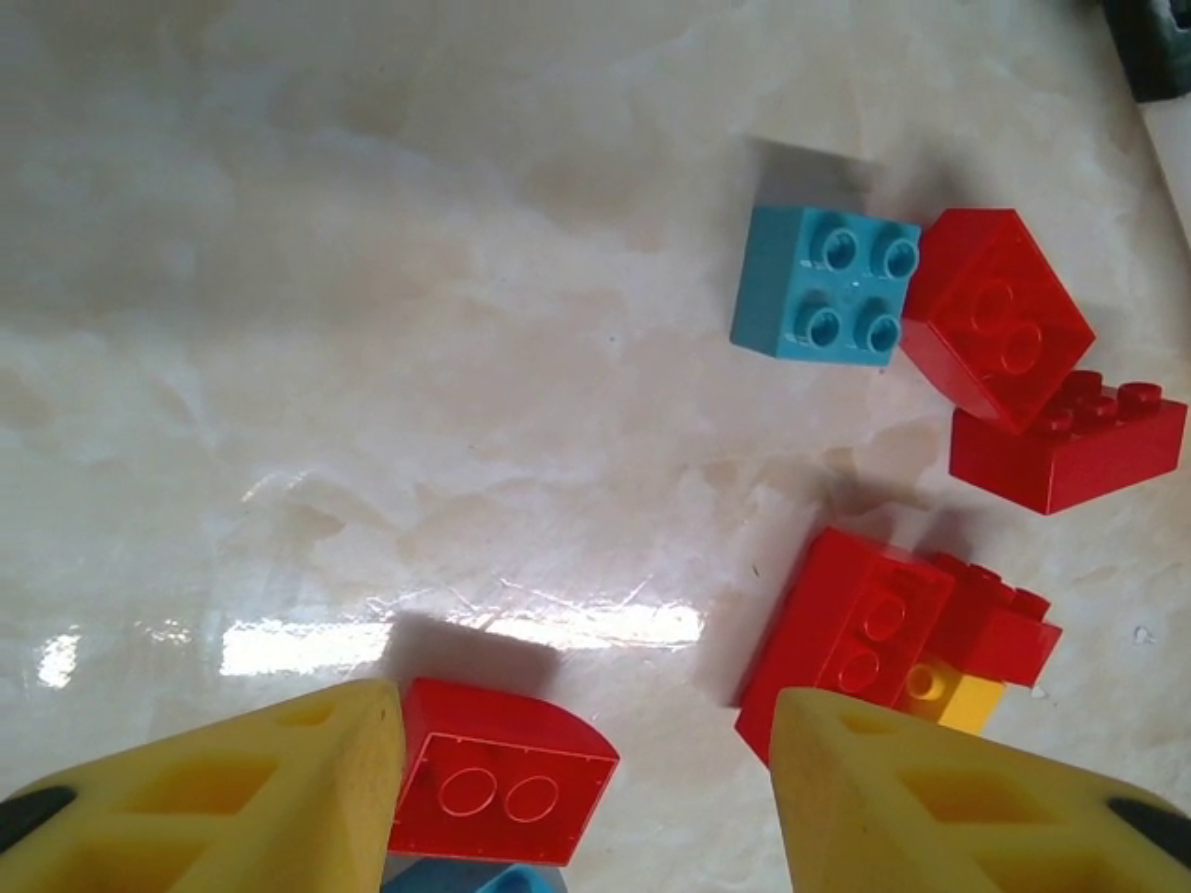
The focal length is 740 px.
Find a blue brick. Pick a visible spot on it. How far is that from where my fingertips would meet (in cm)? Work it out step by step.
Where the fingertips would meet: pixel (589, 719), depth ≈ 9.4 cm
Blue brick: pixel (825, 278), depth ≈ 15.4 cm
Ahead = object depth - fingertip depth = 15.4 - 9.4 = 6.0 cm
Right of the fingertips ≈ 5.0 cm
Down from the fingertips ≈ -7.1 cm
Straight-line distance = √(ahead² + right² + down²) = √(6.0² + 5.0² + (-7.1)²) = 10.6 cm
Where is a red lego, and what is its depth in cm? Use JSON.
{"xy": [994, 330], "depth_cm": 17.2}
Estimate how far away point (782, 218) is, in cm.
15.5
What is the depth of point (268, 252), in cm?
13.4
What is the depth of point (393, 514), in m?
0.16
